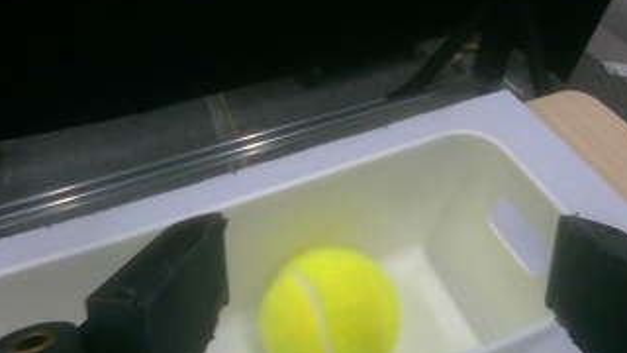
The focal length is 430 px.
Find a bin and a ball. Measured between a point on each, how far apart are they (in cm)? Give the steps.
Bin: at (463, 173), depth ≈ 22.0 cm
Ball: at (330, 318), depth ≈ 19.0 cm
Gap across the image ≈ 9.5 cm
Depth gap = 22.0 - 19.0 = 3.0 cm
Straight-line distance = √(gap across the image² + depth gap²) = √(9.5² + 3.0²) = 10.0 cm
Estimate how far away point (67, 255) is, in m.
0.16
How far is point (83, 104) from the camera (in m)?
1.06
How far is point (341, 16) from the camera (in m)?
1.17
